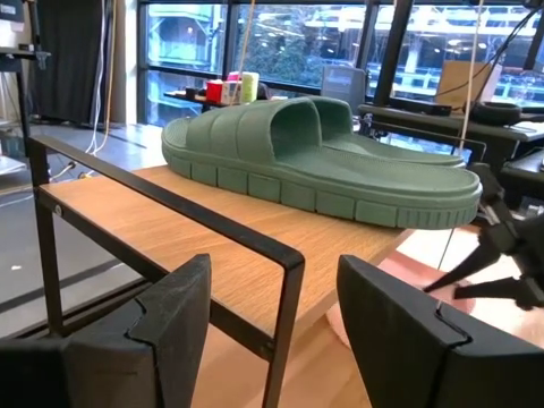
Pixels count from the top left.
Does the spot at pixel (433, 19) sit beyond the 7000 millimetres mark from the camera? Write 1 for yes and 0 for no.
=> 0
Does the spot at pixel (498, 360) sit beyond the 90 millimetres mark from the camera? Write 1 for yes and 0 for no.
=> 0
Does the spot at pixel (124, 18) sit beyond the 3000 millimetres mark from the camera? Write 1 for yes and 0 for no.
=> 1
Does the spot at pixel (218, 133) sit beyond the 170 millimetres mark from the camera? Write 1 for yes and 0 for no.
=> 1
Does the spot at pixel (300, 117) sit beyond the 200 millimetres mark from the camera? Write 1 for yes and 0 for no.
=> 1
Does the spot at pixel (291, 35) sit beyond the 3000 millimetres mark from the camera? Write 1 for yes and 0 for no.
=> 1
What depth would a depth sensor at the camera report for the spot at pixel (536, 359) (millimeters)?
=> 44 millimetres, roughly.
